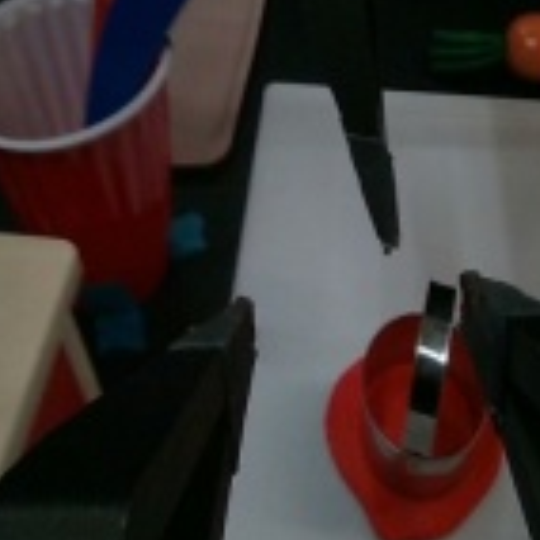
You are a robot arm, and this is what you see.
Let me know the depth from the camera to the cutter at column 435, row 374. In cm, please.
It's roughly 23.7 cm from the lens.
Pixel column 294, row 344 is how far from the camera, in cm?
The depth is 33.7 cm.
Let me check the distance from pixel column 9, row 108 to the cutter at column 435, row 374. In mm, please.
I get 244 mm.
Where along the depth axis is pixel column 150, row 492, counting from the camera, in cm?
Its depth is about 8.2 cm.
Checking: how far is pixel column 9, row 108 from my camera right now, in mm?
Around 330 mm.
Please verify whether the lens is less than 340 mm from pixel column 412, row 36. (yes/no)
No
